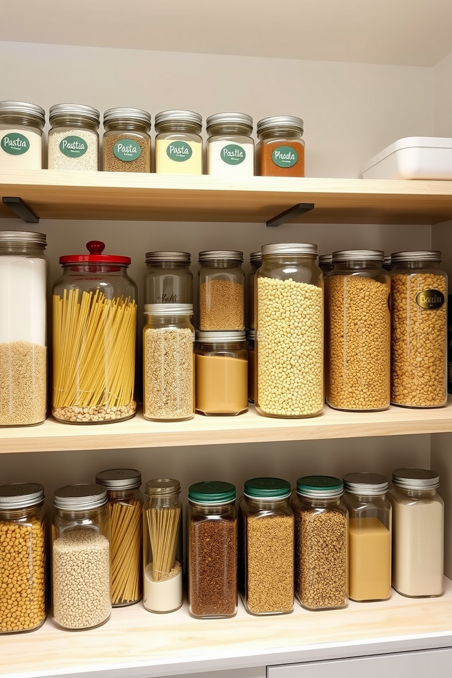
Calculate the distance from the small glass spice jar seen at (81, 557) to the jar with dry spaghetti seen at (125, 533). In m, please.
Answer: Approx. 0.10 m.
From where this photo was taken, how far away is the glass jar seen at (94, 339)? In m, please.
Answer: Approx. 1.26 m.
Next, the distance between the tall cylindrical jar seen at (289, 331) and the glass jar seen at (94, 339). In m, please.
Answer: Approx. 0.28 m.
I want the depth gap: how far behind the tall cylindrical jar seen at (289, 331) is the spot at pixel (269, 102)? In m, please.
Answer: Approx. 0.20 m.
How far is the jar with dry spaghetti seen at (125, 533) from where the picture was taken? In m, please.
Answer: Approx. 1.34 m.
